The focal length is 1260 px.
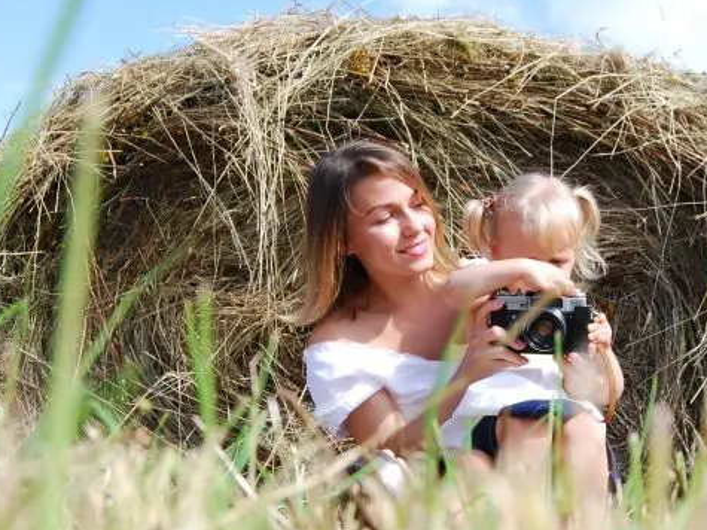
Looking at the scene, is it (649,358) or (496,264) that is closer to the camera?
(496,264)

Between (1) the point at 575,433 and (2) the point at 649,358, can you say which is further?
(2) the point at 649,358

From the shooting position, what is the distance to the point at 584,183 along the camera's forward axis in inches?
143

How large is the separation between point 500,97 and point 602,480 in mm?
1457

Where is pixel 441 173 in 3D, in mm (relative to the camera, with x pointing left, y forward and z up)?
(-256, 3682, 265)

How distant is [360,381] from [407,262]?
30 cm

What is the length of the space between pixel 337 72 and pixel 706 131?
1.01 metres

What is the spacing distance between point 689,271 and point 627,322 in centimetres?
28

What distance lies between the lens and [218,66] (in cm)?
350

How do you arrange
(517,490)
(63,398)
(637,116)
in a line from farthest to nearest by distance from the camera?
(637,116) > (517,490) > (63,398)

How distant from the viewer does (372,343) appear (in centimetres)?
293

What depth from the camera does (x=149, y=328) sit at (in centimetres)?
392

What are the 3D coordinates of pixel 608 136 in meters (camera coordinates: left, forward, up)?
(-0.71, 3.52, 0.36)

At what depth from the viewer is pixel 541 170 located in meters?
3.67

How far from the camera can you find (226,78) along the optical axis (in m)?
3.48

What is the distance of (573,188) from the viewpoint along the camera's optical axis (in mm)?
3576

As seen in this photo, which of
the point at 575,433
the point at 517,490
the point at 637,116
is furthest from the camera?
the point at 637,116

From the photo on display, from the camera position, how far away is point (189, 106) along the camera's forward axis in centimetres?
360

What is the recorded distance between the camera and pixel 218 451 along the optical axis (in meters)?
1.07

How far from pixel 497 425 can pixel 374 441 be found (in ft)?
4.48

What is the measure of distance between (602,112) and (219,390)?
1.35 m

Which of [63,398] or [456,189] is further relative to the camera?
[456,189]

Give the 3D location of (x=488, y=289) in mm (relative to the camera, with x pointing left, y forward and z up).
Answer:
(-281, 2608, -50)
